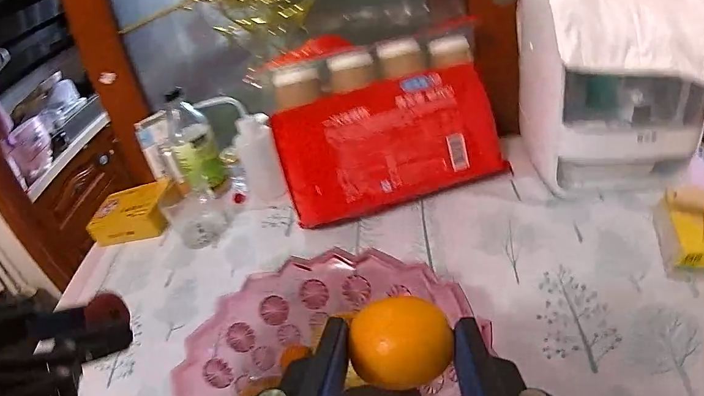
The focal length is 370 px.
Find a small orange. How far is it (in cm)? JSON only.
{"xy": [400, 339], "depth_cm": 10.8}
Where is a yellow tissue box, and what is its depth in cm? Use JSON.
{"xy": [696, 240], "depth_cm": 31.8}
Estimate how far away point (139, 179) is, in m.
0.678
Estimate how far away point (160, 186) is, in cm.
56.1
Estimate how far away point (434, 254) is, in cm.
43.0
